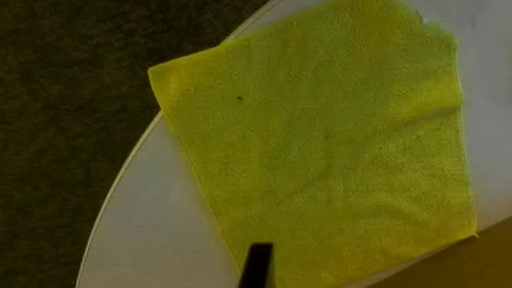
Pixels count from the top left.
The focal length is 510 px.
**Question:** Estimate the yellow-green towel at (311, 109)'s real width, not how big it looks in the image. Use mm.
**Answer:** 325 millimetres

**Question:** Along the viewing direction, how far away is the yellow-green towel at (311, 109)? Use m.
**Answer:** 0.564 metres

